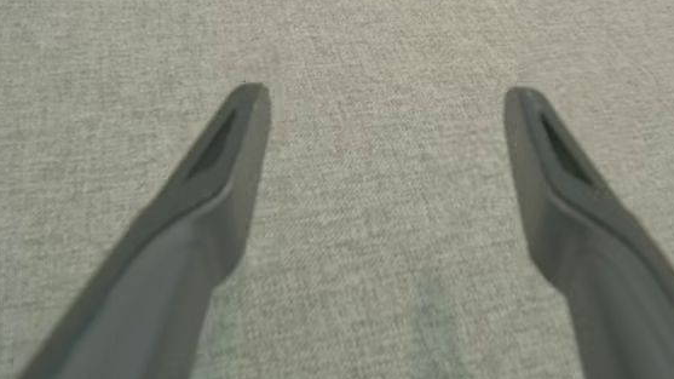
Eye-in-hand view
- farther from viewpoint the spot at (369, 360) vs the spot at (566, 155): the spot at (369, 360)
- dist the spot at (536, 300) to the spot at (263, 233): 6.6 cm
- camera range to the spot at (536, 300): 14.3 cm
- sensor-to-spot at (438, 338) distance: 13.4 cm
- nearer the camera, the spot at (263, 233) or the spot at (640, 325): the spot at (640, 325)
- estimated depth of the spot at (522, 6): 21.2 cm
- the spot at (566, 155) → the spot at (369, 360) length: 6.3 cm
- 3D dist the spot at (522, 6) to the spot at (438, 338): 13.5 cm
